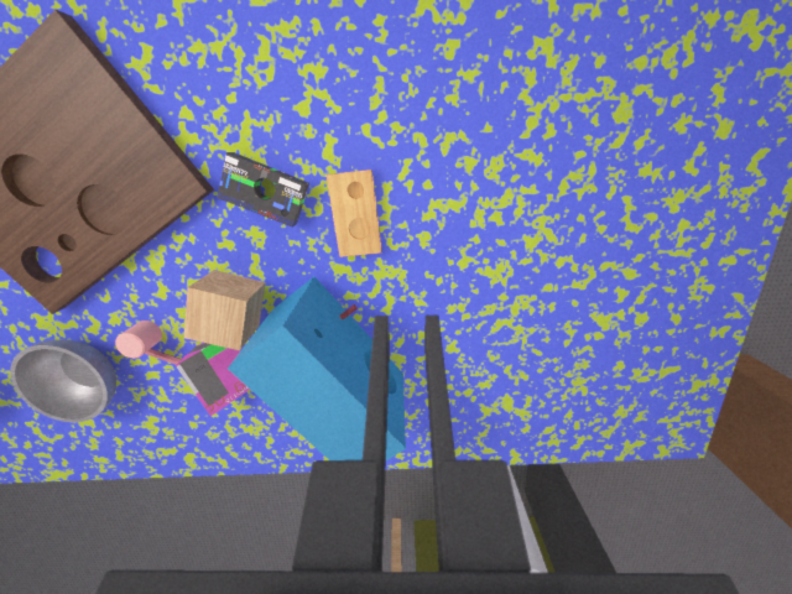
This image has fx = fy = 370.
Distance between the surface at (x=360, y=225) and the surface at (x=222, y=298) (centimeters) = 13.5
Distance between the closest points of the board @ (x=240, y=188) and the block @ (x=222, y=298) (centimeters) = 6.6
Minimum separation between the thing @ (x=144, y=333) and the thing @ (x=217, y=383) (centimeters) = 3.4
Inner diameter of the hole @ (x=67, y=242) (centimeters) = 1.6
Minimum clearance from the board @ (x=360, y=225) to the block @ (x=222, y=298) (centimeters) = 8.0
